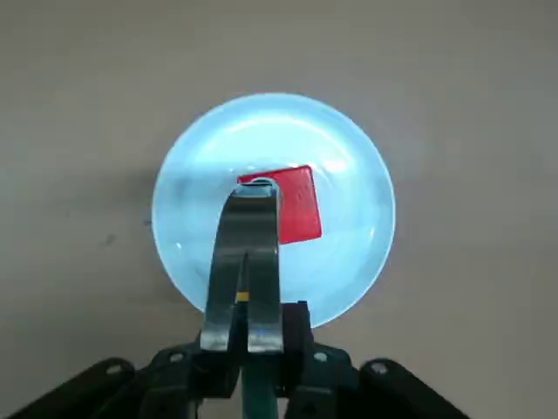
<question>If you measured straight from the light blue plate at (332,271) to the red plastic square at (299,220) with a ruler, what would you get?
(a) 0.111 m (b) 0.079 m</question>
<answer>(b) 0.079 m</answer>
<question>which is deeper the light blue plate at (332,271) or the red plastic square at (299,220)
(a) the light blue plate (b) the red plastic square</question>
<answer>(a) the light blue plate</answer>
